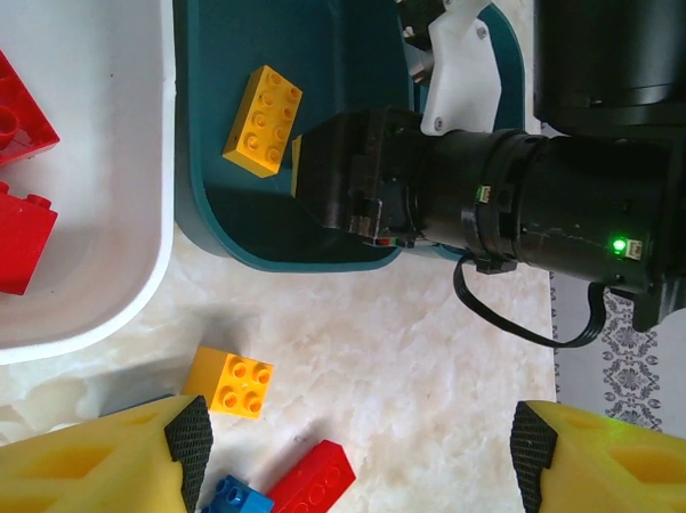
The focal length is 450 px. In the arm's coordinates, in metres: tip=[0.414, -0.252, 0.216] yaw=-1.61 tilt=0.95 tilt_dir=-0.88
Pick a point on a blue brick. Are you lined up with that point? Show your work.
Blue brick: pixel (236, 506)
Spot straight below the gripper: (86, 350)
Error right in the picture ~ 0.076 m
Error up in the picture ~ -0.091 m
Picture right, in the arm's axes = (cos(yaw), sin(yaw)) = (cos(-1.61), sin(-1.61)) = (-0.039, -0.999)
Picture up, in the arm's axes = (-sin(yaw), cos(yaw)) = (0.999, -0.039)
Move = error right * picture right + error up * picture up = 0.076 * (-0.039, -0.999) + (-0.091) * (0.999, -0.039) = (-0.094, -0.072) m
New position = tip + move = (0.414, -0.252) + (-0.094, -0.072) = (0.320, -0.324) m
Distance to move = sqrt((-0.094)**2 + (-0.072)**2) = 0.118 m
Lined up (within 0.02 m)? 0.118 >= 0.02, so no
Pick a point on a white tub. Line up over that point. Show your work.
White tub: pixel (87, 42)
Spot straight below the gripper: (86, 350)
Error right in the picture ~ -0.013 m
Error up in the picture ~ 0.160 m
Picture right, in the arm's axes = (cos(yaw), sin(yaw)) = (cos(-1.61), sin(-1.61)) = (-0.039, -0.999)
Picture up, in the arm's axes = (-sin(yaw), cos(yaw)) = (0.999, -0.039)
Move = error right * picture right + error up * picture up = -0.013 * (-0.039, -0.999) + 0.160 * (0.999, -0.039) = (0.160, 0.007) m
New position = tip + move = (0.414, -0.252) + (0.160, 0.007) = (0.574, -0.245) m
Distance to move = sqrt(0.160**2 + 0.007**2) = 0.160 m
Already lined up (within 0.02 m)? 0.160 >= 0.02, so no
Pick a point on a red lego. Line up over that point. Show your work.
Red lego: pixel (311, 489)
Spot straight below the gripper: (86, 350)
Error right in the picture ~ 0.134 m
Error up in the picture ~ -0.098 m
Picture right, in the arm's axes = (cos(yaw), sin(yaw)) = (cos(-1.61), sin(-1.61)) = (-0.039, -0.999)
Picture up, in the arm's axes = (-sin(yaw), cos(yaw)) = (0.999, -0.039)
Move = error right * picture right + error up * picture up = 0.134 * (-0.039, -0.999) + (-0.098) * (0.999, -0.039) = (-0.103, -0.130) m
New position = tip + move = (0.414, -0.252) + (-0.103, -0.130) = (0.311, -0.382) m
Distance to move = sqrt((-0.103)**2 + (-0.130)**2) = 0.166 m
Already lined up (within 0.02 m)? 0.166 >= 0.02, so no
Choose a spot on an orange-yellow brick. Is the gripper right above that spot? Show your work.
Orange-yellow brick: pixel (232, 381)
Spot straight below the gripper: (86, 350)
Error right in the picture ~ 0.063 m
Error up in the picture ~ -0.018 m
Picture right, in the arm's axes = (cos(yaw), sin(yaw)) = (cos(-1.61), sin(-1.61)) = (-0.039, -0.999)
Picture up, in the arm's axes = (-sin(yaw), cos(yaw)) = (0.999, -0.039)
Move = error right * picture right + error up * picture up = 0.063 * (-0.039, -0.999) + (-0.018) * (0.999, -0.039) = (-0.020, -0.062) m
New position = tip + move = (0.414, -0.252) + (-0.020, -0.062) = (0.394, -0.314) m
Distance to move = sqrt((-0.020)**2 + (-0.062)**2) = 0.065 m
Lined up (within 0.02 m)? 0.065 >= 0.02, so no
